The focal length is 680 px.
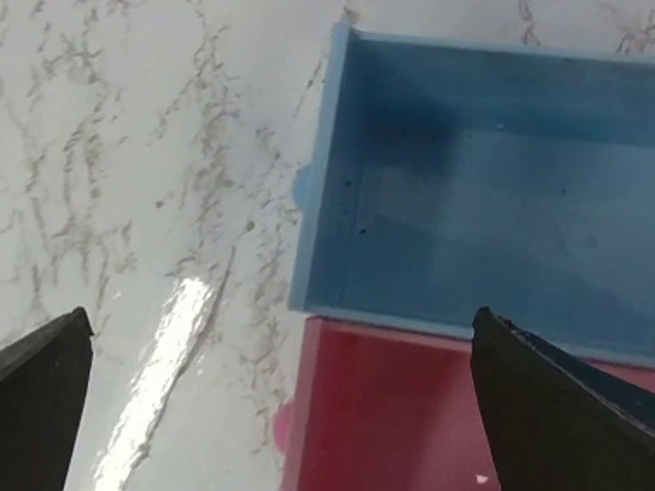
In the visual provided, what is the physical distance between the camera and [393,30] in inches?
9.62

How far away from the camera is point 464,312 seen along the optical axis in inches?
9.36

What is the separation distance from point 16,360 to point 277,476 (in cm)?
15.3

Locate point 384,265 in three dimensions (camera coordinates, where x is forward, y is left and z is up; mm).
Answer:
(242, -20, -7)

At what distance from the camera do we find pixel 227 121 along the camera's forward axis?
25.3 centimetres

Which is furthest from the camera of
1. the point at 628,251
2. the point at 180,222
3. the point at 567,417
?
the point at 180,222

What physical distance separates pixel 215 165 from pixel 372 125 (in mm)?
60

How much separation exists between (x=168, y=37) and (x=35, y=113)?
0.063 meters

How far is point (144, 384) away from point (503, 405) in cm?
16.1

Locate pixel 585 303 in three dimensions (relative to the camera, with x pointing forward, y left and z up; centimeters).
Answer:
(23.3, -8.6, -1.9)

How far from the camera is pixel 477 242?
238mm

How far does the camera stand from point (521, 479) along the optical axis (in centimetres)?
12.3

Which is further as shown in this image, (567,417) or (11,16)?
(11,16)

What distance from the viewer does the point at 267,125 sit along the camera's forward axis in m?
0.251

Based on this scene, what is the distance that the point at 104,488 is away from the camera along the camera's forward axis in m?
0.253

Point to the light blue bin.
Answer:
[567, 220]

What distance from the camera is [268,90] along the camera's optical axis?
0.252 m

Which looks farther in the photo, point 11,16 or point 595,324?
point 11,16
